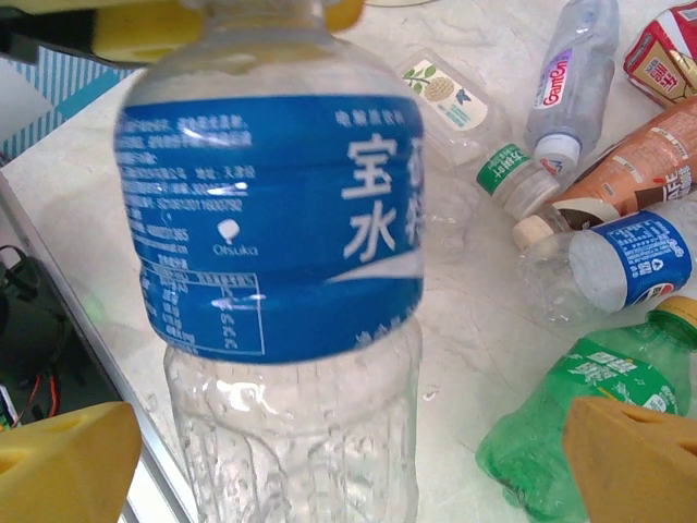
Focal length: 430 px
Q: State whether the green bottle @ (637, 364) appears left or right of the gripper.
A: right
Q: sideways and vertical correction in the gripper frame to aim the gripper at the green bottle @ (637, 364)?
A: 0.156 m to the right, then 0.077 m down
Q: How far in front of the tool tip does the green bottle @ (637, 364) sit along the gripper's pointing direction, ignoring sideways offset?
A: 0.113 m
